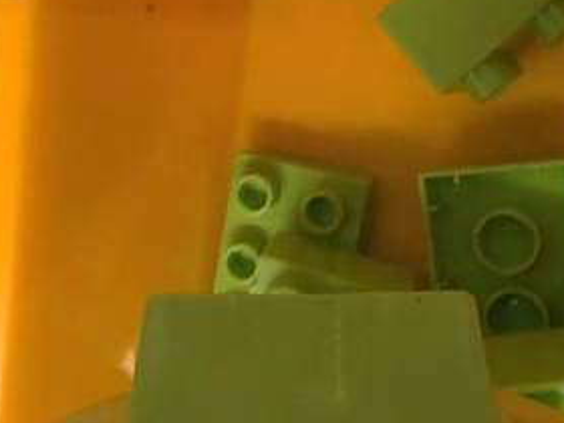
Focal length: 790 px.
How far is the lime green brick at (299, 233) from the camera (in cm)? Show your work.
True size ~ 3.1 cm
Opposite edges: (226, 220), (359, 245)
Apparent size = sqrt((359 - 226)**2 + (245 - 220)**2) = 135 px
Depth = focal length * true size / apparent size = 790 * 3.1 / 135 = 18.1 cm
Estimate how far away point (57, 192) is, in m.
0.13
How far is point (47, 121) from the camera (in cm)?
12.3
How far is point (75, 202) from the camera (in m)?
0.13
